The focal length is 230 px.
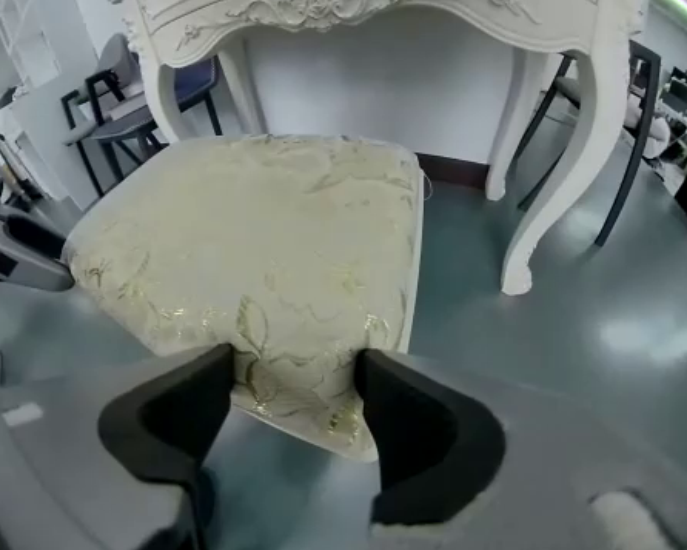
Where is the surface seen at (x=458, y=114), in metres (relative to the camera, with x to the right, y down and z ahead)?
(0.391, -0.489, 0.625)

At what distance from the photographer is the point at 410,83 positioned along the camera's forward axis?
1.905 feet

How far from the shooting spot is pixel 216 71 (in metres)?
0.529

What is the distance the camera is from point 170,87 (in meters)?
0.353

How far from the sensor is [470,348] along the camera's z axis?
1.680ft

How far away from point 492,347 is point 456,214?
0.426 meters

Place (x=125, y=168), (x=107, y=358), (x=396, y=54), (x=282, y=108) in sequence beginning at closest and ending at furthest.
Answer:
(x=107, y=358), (x=396, y=54), (x=282, y=108), (x=125, y=168)

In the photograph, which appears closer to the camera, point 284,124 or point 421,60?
point 421,60

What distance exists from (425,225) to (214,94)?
36.15 inches

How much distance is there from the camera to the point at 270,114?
0.765 metres

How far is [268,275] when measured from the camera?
0.106 metres

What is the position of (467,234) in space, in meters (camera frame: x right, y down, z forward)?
(0.382, -0.112, 0.689)

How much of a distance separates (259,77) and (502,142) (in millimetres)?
855

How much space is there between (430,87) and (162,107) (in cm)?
77.1

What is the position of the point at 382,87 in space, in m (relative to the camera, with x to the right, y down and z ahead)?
(0.152, -0.587, 0.608)

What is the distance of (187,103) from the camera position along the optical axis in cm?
49.4

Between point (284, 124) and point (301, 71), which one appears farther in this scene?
point (284, 124)

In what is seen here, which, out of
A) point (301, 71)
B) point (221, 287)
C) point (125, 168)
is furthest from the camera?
point (125, 168)

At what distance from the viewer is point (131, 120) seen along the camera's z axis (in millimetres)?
403

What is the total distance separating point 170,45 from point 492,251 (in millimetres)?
948

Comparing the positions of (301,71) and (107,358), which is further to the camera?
(301,71)

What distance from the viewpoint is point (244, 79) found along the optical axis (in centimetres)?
59.2

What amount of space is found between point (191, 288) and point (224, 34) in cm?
46.0
